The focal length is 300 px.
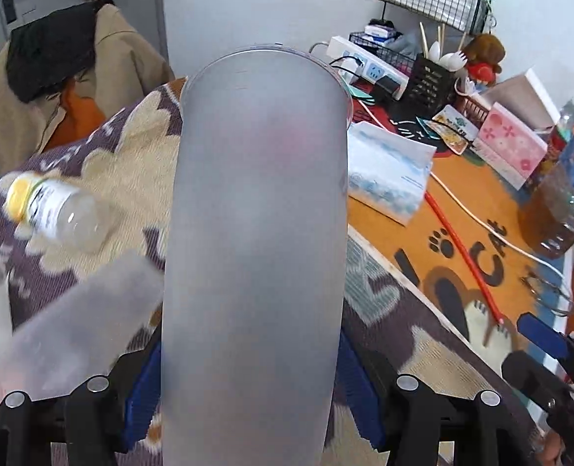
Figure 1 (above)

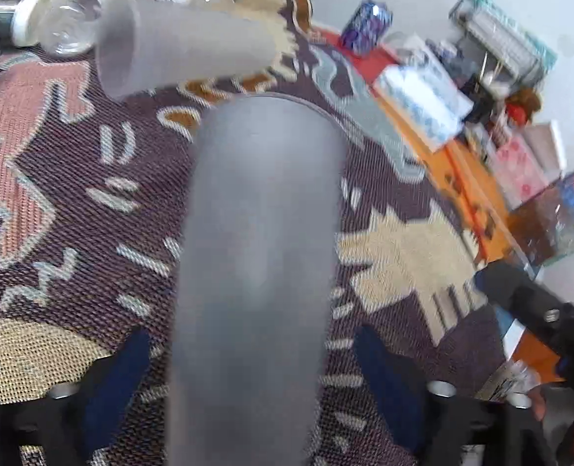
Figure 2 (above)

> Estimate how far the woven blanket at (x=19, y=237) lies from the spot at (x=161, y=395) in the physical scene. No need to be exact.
It comes to 12 centimeters.
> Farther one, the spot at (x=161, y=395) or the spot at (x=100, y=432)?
The farther one is the spot at (x=161, y=395).
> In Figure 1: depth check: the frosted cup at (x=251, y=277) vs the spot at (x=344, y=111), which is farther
I'd go with the spot at (x=344, y=111).
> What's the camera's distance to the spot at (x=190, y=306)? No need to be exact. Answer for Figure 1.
About 8 centimeters.
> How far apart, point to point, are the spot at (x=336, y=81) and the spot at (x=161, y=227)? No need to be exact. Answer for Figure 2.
They're about 31 centimeters apart.
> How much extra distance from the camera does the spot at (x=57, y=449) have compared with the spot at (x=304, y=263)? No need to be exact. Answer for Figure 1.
Approximately 6 centimeters.
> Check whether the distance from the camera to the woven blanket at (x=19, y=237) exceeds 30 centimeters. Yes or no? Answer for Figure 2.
No.
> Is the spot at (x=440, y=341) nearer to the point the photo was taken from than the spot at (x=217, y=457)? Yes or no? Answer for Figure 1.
No.
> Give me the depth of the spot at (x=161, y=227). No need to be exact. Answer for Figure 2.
The spot at (x=161, y=227) sits about 17 centimeters away.
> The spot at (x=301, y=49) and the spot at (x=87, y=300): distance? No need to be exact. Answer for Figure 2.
It comes to 41 centimeters.
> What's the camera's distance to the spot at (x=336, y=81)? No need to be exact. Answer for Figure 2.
Estimated at 37 centimeters.
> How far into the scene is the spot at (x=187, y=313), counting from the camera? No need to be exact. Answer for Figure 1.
It's roughly 8 centimeters from the lens.
